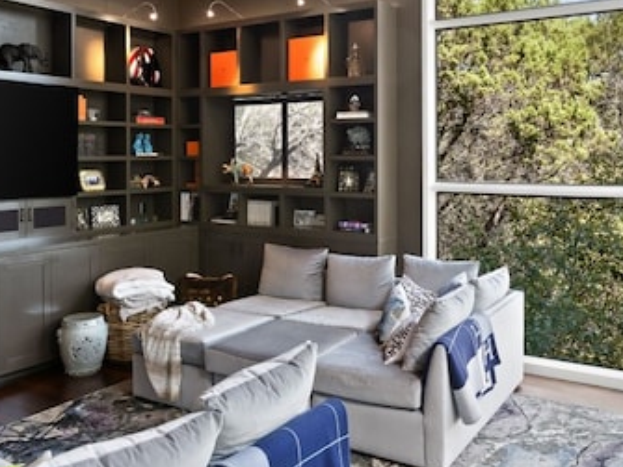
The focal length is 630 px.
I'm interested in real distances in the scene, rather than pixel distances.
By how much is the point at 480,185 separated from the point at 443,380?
6.58 feet

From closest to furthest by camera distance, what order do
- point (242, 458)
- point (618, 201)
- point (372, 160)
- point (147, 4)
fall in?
point (242, 458) → point (618, 201) → point (372, 160) → point (147, 4)

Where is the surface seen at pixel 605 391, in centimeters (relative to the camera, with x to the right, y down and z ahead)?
(196, 105, 408)

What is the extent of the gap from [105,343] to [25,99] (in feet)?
6.02

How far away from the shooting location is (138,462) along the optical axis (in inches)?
63.1

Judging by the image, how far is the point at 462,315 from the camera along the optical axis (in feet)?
10.7

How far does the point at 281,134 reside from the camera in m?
5.47

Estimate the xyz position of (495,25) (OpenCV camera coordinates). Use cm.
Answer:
(136, -153, 439)

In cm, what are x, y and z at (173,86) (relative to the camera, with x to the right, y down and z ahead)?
(-124, -136, 590)

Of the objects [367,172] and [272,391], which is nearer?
[272,391]

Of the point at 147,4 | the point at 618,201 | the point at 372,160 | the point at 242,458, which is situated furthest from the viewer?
the point at 147,4

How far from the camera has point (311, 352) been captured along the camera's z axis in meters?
2.33

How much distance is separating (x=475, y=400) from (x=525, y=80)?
7.89ft

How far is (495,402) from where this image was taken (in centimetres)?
369

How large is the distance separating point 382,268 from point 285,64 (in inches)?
75.2

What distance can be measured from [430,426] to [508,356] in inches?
40.6

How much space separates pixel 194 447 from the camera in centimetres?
171

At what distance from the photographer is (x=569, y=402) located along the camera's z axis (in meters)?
3.88

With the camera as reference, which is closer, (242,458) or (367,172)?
(242,458)

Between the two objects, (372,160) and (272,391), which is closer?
(272,391)

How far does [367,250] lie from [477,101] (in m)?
1.41

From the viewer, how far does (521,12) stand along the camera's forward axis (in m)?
4.22

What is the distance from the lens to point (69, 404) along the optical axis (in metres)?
4.25
